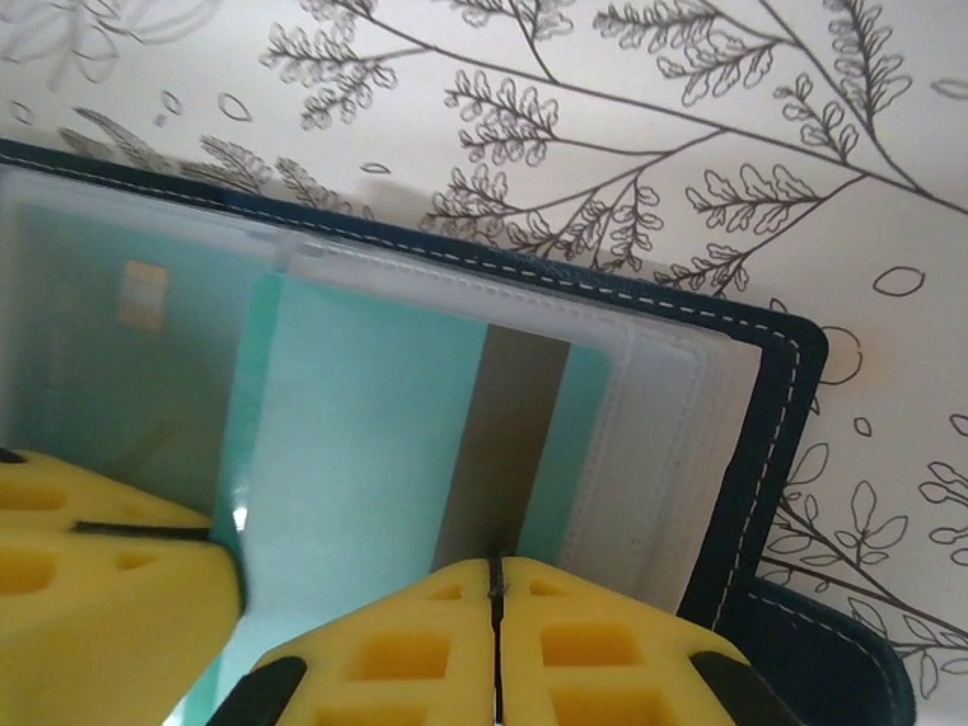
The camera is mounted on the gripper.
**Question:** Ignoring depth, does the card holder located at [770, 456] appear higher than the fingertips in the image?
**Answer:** yes

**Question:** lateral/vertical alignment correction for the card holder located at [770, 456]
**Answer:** right: 4.1 cm, up: 2.1 cm

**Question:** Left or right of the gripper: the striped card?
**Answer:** left

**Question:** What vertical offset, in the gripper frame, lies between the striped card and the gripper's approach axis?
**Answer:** up: 2.4 cm

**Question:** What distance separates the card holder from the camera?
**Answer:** 8.9 cm

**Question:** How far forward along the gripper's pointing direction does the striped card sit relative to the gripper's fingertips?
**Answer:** 0.9 cm

